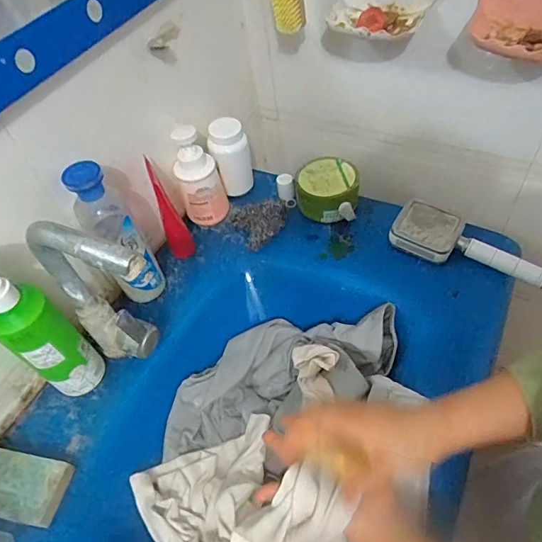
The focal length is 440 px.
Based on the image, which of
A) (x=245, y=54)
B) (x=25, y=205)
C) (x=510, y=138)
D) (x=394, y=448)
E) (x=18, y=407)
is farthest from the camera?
(x=245, y=54)

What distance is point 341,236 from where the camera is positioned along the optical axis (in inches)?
27.26

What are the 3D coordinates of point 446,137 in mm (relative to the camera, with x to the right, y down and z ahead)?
(279, -211, 697)

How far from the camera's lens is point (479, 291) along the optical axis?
59.9 cm

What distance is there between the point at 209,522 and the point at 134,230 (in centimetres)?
36.9

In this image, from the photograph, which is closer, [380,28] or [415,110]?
[380,28]

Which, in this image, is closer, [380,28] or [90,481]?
[90,481]

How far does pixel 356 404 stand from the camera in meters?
0.38

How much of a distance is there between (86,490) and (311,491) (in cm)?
29.9

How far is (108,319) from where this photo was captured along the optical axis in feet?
1.81

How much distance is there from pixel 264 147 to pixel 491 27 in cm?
42.5

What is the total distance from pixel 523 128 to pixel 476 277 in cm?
22.4

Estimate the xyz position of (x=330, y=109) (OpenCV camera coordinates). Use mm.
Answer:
(103, -275, 766)

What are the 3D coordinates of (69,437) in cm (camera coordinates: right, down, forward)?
(-24.6, 20.5, 54.2)

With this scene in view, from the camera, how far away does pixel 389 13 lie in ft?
1.91

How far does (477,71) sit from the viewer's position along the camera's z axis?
0.60 m

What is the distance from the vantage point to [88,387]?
0.58 m

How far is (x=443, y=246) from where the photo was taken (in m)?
0.61

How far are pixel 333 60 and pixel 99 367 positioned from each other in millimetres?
569

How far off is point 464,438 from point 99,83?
1.757ft

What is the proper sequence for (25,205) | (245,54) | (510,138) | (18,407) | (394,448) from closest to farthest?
(394,448), (25,205), (18,407), (510,138), (245,54)

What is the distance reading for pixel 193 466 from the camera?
565mm

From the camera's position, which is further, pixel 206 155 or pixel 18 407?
pixel 206 155
